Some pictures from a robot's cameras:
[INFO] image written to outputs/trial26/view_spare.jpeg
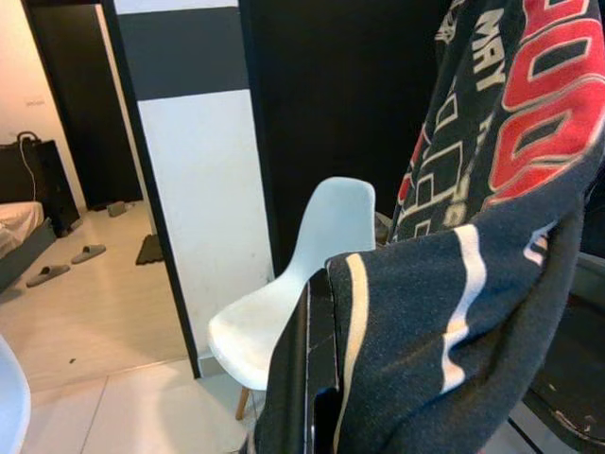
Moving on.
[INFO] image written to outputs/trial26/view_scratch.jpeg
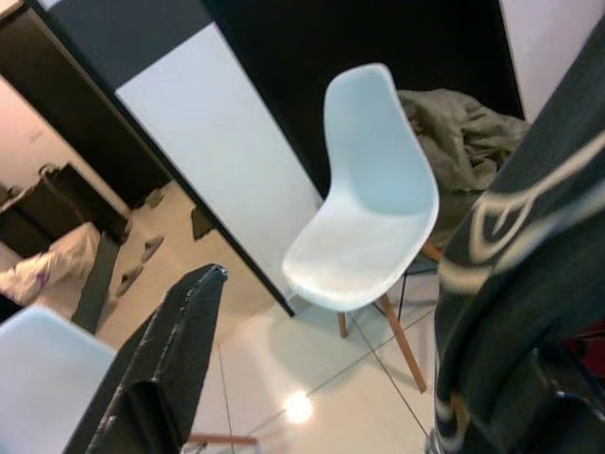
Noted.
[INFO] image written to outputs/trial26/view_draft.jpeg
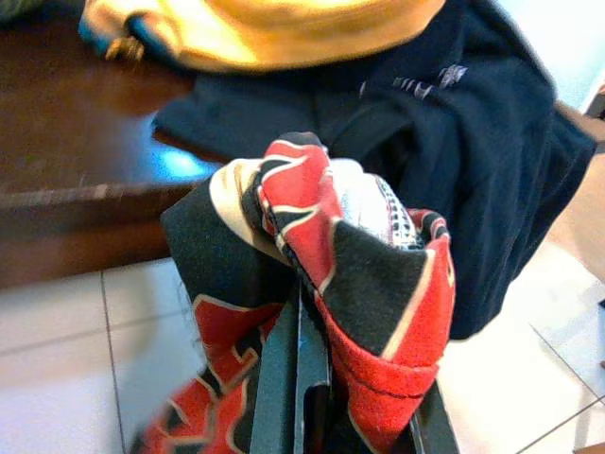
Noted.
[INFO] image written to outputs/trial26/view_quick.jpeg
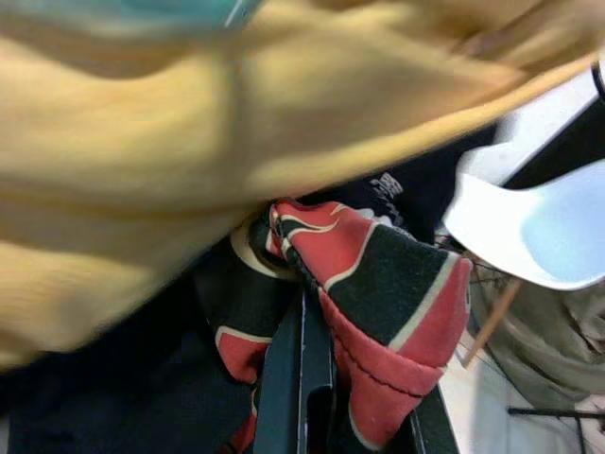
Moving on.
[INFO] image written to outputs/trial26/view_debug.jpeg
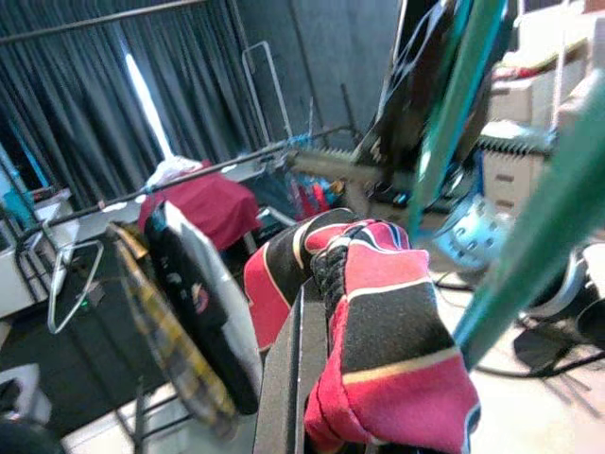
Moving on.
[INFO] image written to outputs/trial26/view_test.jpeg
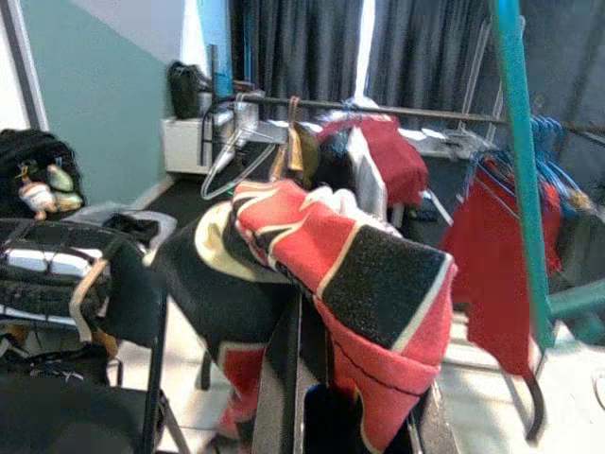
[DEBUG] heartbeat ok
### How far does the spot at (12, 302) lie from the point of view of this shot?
~75.4cm

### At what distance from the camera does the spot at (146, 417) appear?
~76.6cm

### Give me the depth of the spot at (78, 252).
~79.1cm

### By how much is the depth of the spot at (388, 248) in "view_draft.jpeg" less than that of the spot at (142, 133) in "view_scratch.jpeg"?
97.2cm

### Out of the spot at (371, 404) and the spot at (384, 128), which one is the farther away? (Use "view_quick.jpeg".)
the spot at (384, 128)

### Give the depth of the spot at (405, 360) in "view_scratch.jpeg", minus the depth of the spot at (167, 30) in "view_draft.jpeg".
83.0cm

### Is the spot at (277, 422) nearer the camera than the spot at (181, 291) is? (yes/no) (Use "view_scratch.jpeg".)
no

